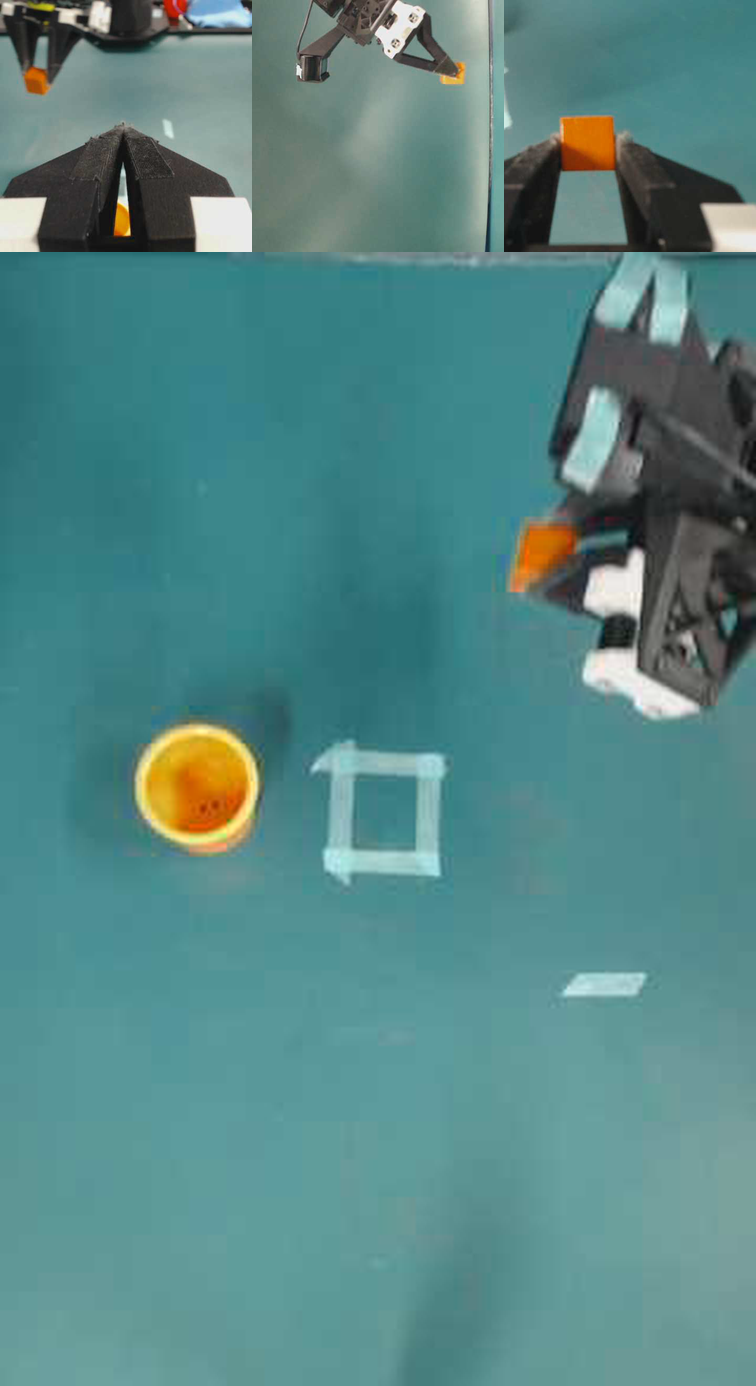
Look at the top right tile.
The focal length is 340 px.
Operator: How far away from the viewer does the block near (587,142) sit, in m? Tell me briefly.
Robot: The camera sees the block near (587,142) at a depth of 0.152 meters.
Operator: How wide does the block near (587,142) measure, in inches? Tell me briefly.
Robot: The block near (587,142) is roughly 0.9 inches across.
